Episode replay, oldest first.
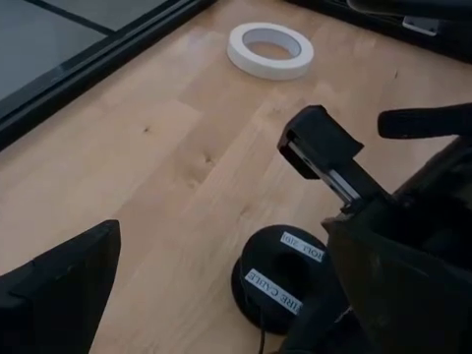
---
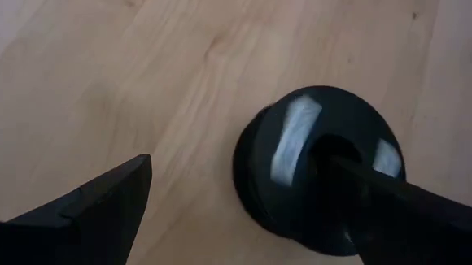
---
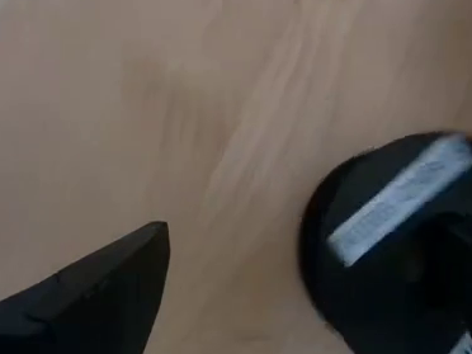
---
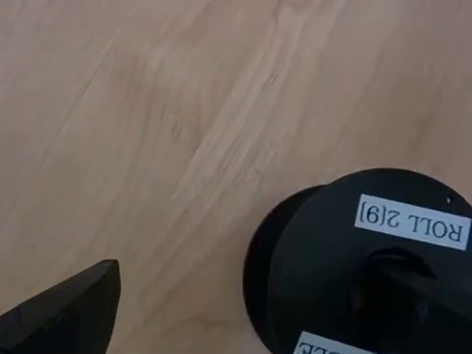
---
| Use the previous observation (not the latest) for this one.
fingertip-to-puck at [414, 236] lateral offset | 0.028 m right |
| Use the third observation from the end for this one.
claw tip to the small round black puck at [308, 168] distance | 0.028 m |
